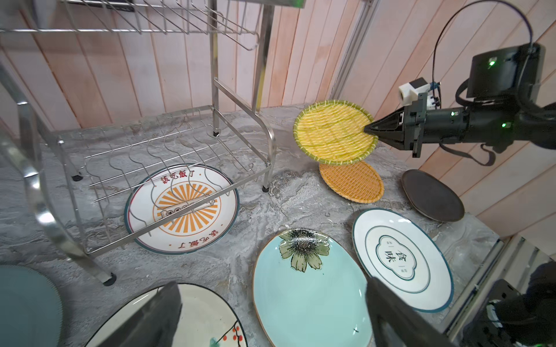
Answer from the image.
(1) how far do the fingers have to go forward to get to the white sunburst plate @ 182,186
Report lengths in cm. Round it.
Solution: 30
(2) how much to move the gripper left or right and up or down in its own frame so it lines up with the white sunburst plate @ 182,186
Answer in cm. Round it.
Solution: 19 left, then 12 down
